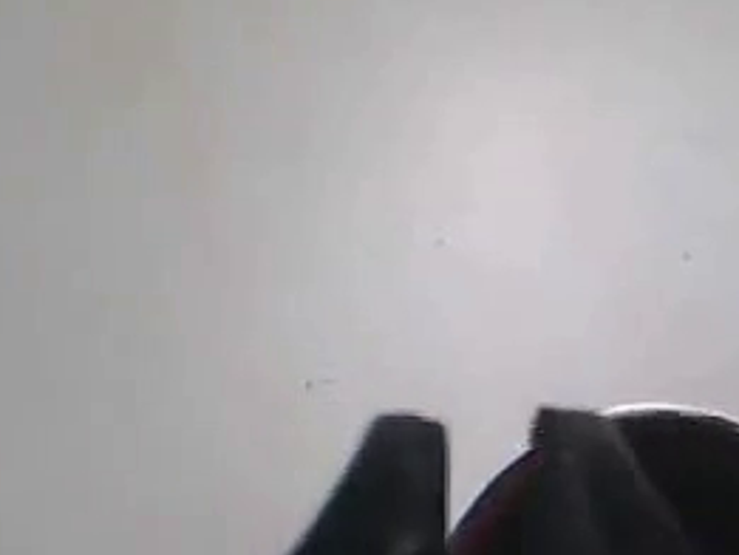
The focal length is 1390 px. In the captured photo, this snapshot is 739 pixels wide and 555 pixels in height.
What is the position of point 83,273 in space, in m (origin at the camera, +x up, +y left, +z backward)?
(0.002, 0.072, -0.362)

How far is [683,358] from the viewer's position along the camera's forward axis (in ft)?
0.934

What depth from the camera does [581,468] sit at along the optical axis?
0.104 meters

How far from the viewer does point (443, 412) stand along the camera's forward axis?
30.2 cm

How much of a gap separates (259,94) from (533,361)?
4.47 inches

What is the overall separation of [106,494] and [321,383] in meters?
0.055

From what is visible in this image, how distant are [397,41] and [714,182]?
9.7 cm

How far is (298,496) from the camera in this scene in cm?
30.8

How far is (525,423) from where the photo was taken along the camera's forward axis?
29.4 centimetres

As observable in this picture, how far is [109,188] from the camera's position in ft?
1.220

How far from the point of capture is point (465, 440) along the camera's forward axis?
297 millimetres

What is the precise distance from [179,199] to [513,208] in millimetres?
91

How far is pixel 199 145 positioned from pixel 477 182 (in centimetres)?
8.1

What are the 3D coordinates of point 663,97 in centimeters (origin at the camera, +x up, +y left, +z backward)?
(4.1, -6.8, -31.4)

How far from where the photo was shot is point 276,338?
1.078ft

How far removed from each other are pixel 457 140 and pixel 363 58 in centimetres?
4.0

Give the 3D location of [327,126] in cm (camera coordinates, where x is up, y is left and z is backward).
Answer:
(3.8, 1.1, -35.2)

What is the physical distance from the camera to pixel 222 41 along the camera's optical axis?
38.0 centimetres
